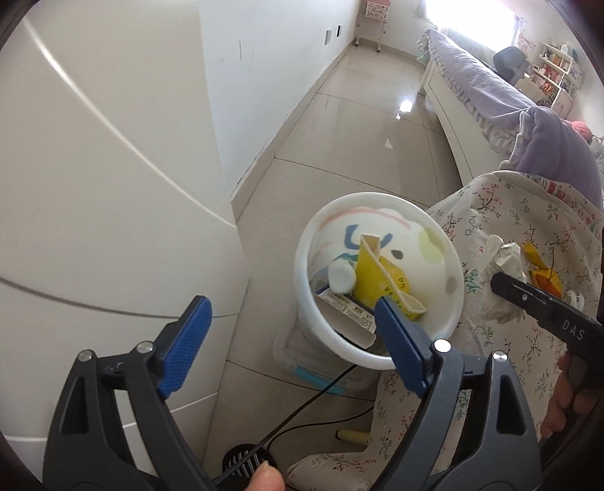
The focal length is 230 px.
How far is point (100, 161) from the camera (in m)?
0.079
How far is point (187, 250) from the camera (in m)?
0.198
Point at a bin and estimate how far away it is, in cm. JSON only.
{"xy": [446, 302], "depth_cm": 21.0}
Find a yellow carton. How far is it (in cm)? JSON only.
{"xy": [378, 280], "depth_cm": 25.9}
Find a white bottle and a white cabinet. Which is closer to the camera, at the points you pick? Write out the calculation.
White bottle: pixel (342, 276), depth ≈ 27.3 cm
White cabinet: pixel (113, 189), depth ≈ 9.4 cm
Depths: 9.4 < 27.3
Closer: white cabinet
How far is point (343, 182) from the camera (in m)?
0.694
